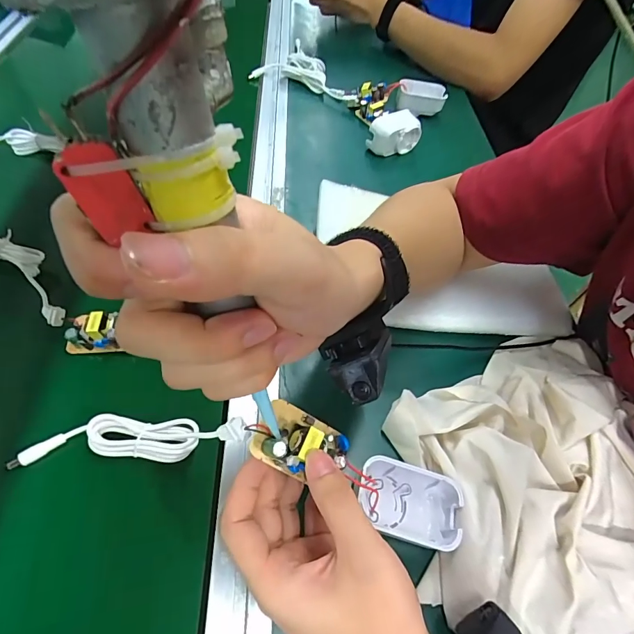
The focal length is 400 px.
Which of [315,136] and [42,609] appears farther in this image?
[315,136]

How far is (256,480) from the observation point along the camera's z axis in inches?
9.29

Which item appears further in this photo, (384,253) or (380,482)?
(380,482)

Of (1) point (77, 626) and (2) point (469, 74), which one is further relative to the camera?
(2) point (469, 74)

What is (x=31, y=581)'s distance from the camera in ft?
0.862

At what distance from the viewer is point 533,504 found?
0.862ft

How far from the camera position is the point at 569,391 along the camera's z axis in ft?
0.977

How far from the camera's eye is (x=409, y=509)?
0.281 m

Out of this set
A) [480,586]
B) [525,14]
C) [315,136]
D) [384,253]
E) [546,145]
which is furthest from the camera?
[525,14]

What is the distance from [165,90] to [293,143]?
1.563 feet

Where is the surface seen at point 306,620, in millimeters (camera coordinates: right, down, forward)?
(-5, 148, 193)

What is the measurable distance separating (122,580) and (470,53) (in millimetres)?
822

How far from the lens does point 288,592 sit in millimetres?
197

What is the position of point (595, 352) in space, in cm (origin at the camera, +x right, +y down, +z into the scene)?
(25.4, 3.3, 36.2)

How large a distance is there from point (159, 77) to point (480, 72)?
2.423 ft

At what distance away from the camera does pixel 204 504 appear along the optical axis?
32.0cm

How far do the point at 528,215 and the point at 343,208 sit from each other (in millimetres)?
194

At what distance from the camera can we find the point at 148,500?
310mm

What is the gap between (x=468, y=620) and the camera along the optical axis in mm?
229

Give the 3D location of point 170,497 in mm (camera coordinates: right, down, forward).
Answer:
(-116, 143, 315)

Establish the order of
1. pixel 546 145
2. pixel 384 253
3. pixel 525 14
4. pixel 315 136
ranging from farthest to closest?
pixel 525 14
pixel 315 136
pixel 546 145
pixel 384 253

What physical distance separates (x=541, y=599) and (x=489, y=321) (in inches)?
8.49

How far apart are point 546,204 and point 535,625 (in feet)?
0.882
